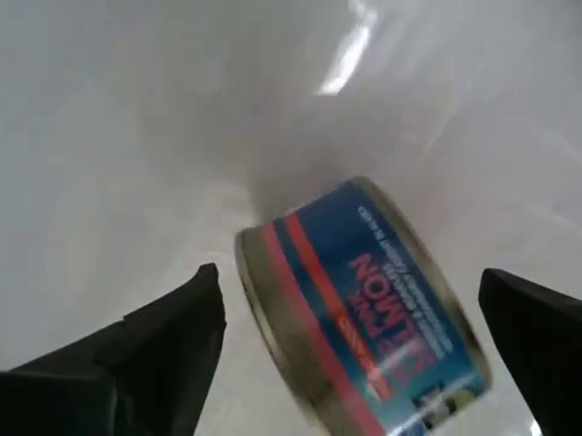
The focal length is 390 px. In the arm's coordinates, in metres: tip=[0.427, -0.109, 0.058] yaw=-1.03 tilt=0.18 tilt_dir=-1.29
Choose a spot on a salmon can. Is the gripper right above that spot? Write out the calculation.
Salmon can: at (376, 353)
Spot straight below the gripper: (361, 285)
Offset right in the image ~ -0.004 m
Offset up in the image ~ 0.001 m
Image right, in the arm's axes = (cos(yaw), sin(yaw)) = (cos(-1.03), sin(-1.03)) = (0.515, -0.857)
Image up, in the arm's axes = (-sin(yaw), cos(yaw)) = (0.857, 0.515)
Move = offset right * image right + offset up * image up = -0.004 * (0.515, -0.857) + 0.001 * (0.857, 0.515) = (-0.001, 0.004) m
New position = tip + move = (0.427, -0.109) + (-0.001, 0.004) = (0.426, -0.105) m
Distance to move = sqrt((-0.001)**2 + 0.004**2) = 0.004 m
Lined up (within 0.02 m)? 0.004 < 0.02, so yes
